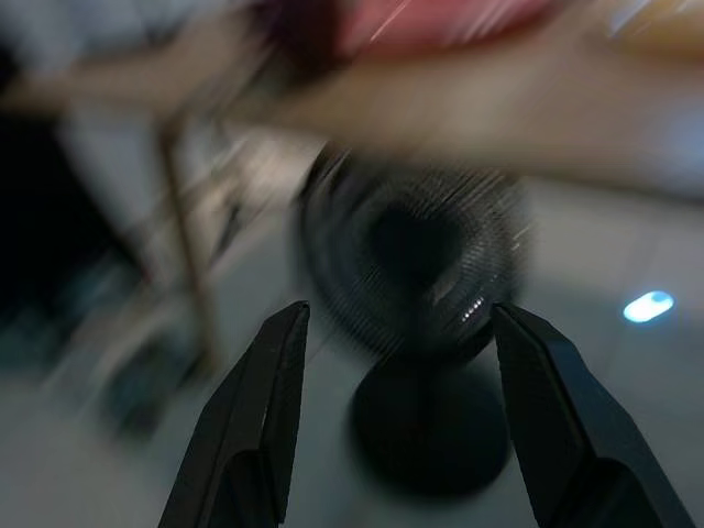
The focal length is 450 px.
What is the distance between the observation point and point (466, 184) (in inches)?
22.83

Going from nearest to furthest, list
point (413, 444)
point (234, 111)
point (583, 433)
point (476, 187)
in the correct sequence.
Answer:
point (583, 433), point (234, 111), point (476, 187), point (413, 444)

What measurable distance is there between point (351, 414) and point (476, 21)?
83.1 centimetres

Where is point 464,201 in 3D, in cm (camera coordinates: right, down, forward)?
(15.1, -7.2, 58.8)

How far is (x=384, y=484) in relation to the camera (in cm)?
84.5

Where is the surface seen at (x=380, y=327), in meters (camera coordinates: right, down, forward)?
(0.042, 0.099, 0.624)

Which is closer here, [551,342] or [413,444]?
[551,342]

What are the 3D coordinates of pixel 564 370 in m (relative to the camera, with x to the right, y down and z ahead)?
(0.038, 0.020, 0.079)

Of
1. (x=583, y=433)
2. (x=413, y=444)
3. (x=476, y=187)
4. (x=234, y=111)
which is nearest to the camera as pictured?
(x=583, y=433)

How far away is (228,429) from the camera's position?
0.229 feet

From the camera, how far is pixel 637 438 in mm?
69

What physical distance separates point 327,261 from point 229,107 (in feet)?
1.035

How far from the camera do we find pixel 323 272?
0.638m

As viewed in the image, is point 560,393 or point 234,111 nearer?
point 560,393

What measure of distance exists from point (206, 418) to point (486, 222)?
0.560m

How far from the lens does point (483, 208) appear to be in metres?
0.588

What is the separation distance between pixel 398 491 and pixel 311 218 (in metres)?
0.551

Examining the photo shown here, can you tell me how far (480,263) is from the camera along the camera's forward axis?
0.597m

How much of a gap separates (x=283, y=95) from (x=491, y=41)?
0.167m

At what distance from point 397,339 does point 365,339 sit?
0.045 metres

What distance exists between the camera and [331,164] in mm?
613

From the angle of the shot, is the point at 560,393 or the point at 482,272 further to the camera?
the point at 482,272

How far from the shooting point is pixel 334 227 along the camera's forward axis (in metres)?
0.626
